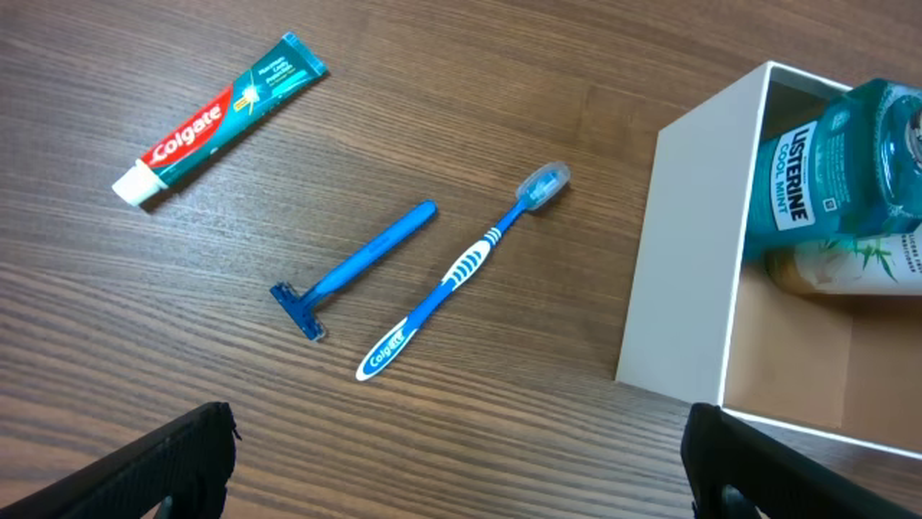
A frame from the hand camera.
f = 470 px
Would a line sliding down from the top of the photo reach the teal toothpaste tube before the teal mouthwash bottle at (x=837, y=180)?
yes
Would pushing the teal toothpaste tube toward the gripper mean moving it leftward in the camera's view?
no
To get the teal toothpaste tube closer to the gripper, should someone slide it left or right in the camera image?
right
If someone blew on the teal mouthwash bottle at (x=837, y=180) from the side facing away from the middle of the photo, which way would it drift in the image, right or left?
left
